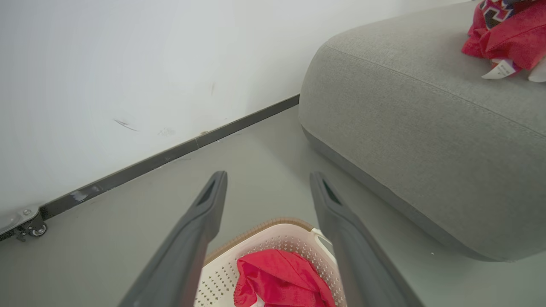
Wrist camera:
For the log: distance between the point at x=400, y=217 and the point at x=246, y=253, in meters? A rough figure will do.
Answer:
0.43 m
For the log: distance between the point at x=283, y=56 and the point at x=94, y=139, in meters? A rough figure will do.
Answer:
0.64 m
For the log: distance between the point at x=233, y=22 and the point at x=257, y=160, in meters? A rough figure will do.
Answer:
0.42 m
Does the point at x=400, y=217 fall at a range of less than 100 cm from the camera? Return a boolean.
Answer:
true
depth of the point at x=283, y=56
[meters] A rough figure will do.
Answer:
0.75 m
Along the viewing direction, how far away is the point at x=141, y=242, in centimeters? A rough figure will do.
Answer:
51 cm
